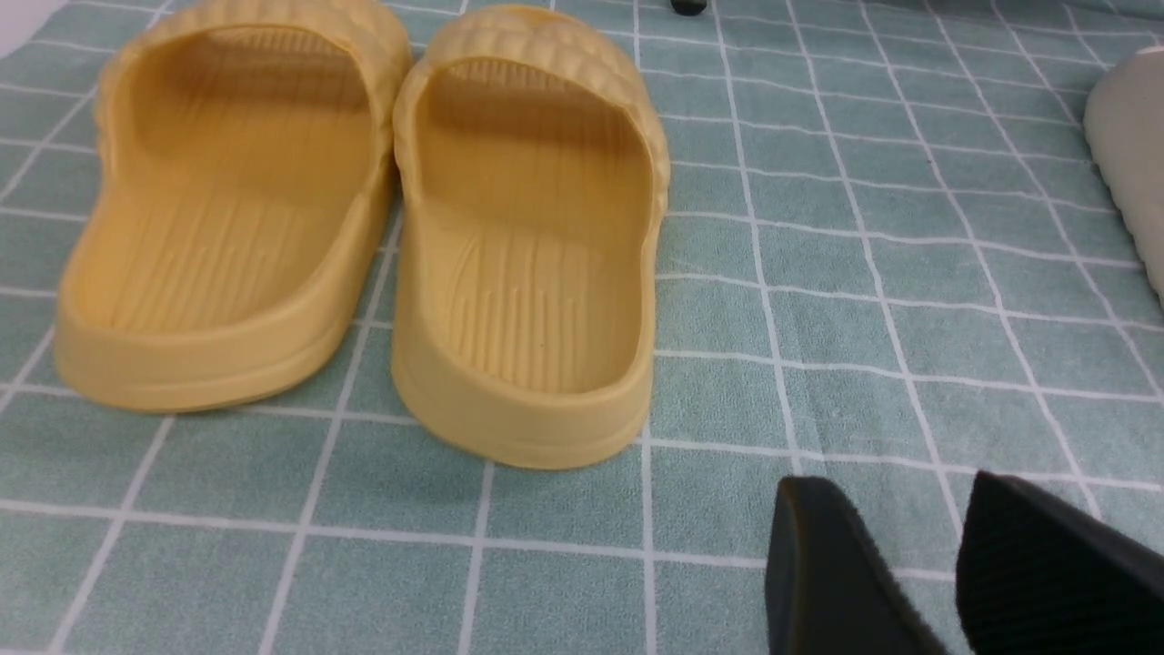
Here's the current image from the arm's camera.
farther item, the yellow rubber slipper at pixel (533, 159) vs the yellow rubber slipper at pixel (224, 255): the yellow rubber slipper at pixel (533, 159)
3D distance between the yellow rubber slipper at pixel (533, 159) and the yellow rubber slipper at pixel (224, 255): 12.1cm
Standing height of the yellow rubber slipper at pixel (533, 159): 6.8cm
